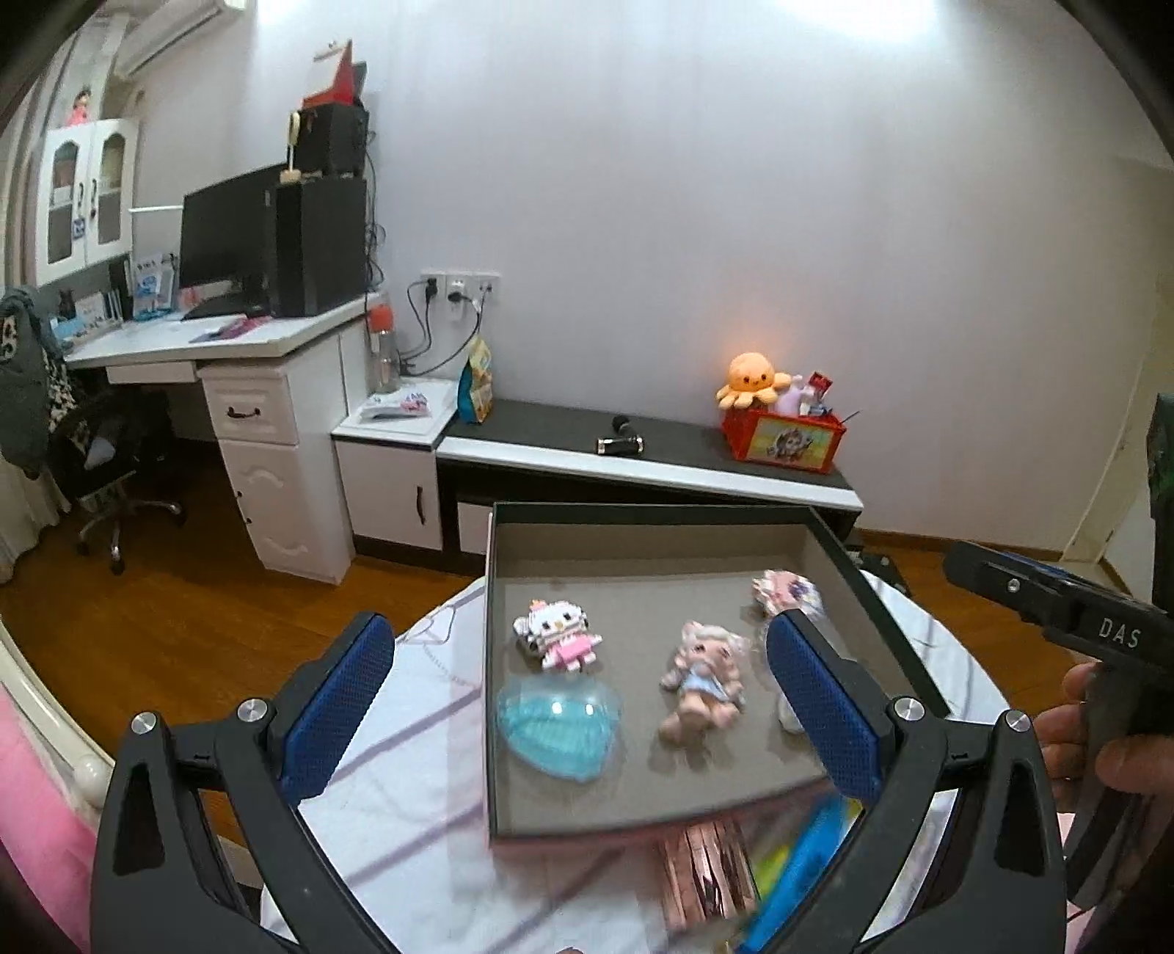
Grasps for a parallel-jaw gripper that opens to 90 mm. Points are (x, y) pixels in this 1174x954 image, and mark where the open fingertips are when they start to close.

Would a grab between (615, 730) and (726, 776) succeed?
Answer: No

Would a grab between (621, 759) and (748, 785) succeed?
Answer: No

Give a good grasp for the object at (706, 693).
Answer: [[654, 672], [752, 696]]

